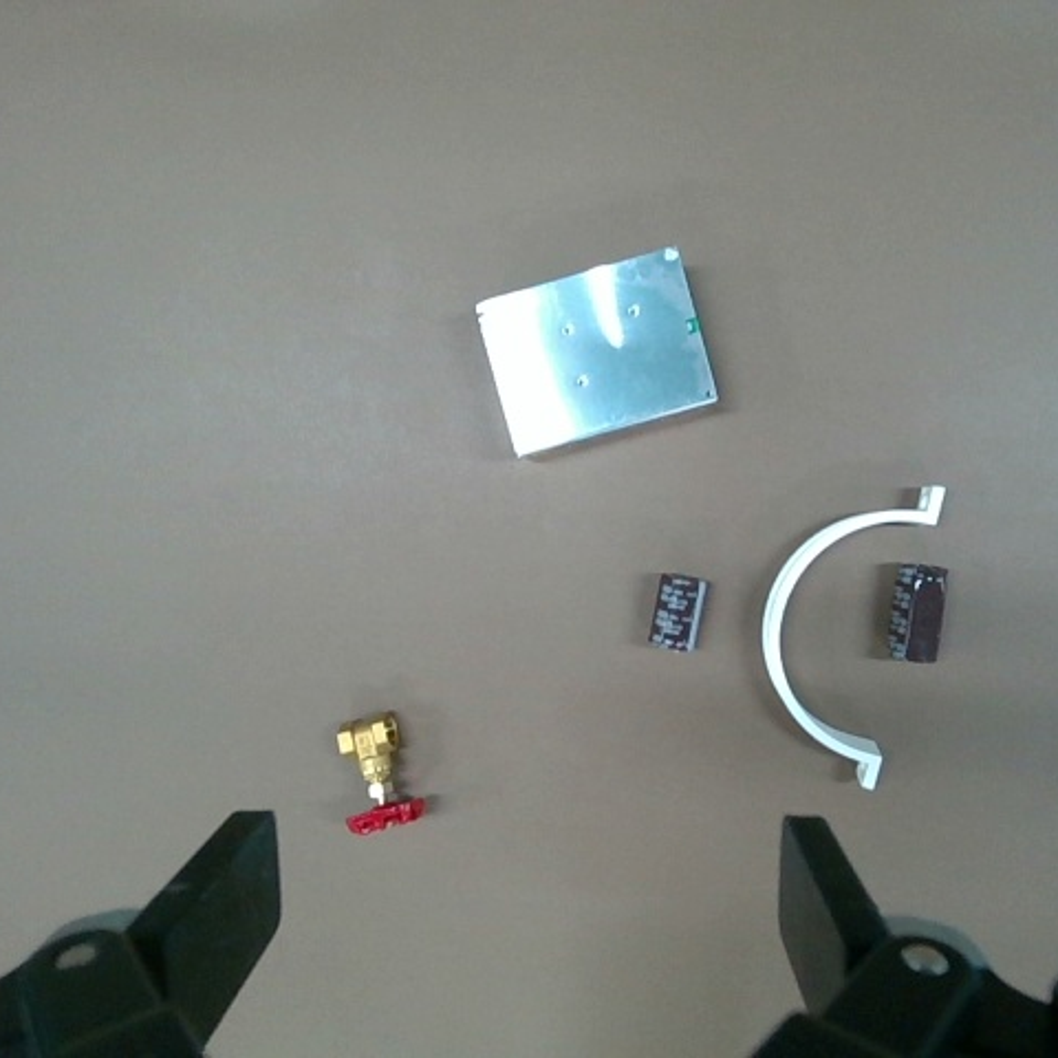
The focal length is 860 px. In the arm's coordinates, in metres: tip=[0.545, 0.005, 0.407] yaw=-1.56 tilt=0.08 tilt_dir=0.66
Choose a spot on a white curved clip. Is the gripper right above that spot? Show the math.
White curved clip: at (856, 748)
Spot straight below the gripper: (598, 615)
Error right in the picture ≈ 0.165 m
Error up in the picture ≈ -0.085 m
Picture right, in the arm's axes = (cos(yaw), sin(yaw)) = (cos(-1.56), sin(-1.56)) = (0.011, -1.000)
Picture up, in the arm's axes = (-sin(yaw), cos(yaw)) = (1.000, 0.011)
Move = error right * picture right + error up * picture up = 0.165 * (0.011, -1.000) + (-0.085) * (1.000, 0.011) = (-0.083, -0.166) m
Goal = tip + move = (0.545, 0.005) + (-0.083, -0.166) = (0.462, -0.161) m
Distance to move = sqrt((-0.083)^2 + (-0.166)^2) = 0.186 m
Lined up (within 0.02 m)? 0.186 >= 0.02, so no
